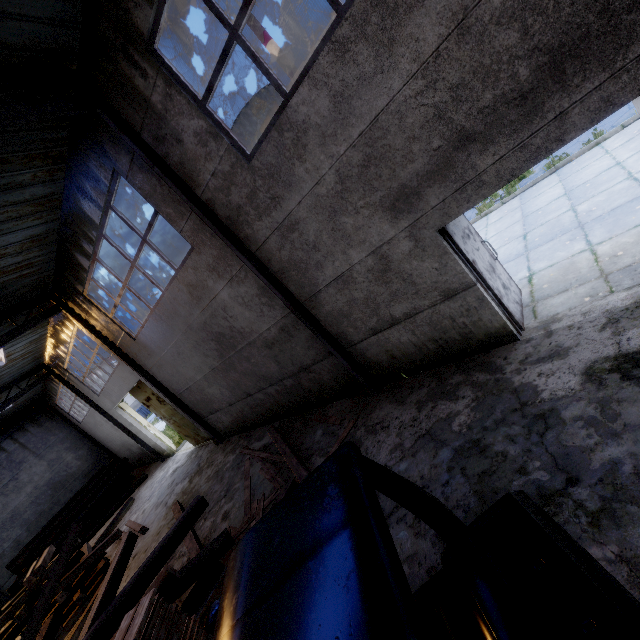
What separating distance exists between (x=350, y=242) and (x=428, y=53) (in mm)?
2449

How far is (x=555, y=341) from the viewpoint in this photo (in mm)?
4469

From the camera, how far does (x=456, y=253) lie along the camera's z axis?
467 cm

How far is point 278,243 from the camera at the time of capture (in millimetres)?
5742

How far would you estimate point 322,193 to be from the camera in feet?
15.9

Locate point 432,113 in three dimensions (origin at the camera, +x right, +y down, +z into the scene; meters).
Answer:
(1.31, -2.40, 3.72)

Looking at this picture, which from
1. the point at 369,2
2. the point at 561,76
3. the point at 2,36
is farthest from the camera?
the point at 2,36

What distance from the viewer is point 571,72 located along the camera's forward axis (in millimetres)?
3090

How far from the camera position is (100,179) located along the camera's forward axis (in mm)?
6605

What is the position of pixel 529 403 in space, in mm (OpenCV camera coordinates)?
(2639, 1052, 4031)

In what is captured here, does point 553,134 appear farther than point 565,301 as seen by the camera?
No

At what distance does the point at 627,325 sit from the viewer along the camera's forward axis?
387 centimetres

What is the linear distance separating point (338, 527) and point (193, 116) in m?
5.75

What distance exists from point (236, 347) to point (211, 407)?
13.4 ft

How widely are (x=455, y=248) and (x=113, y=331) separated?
10.8 meters

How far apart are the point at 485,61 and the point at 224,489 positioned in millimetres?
10193

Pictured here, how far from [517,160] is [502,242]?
512cm

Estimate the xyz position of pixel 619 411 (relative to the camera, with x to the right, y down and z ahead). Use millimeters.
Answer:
(3024, 924, 3230)

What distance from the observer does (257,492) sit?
7383mm

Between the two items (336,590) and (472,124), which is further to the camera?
(472,124)

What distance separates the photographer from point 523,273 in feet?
21.2

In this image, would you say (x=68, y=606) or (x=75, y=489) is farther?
(x=75, y=489)

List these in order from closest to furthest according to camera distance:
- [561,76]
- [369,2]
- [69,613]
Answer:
[561,76] → [369,2] → [69,613]
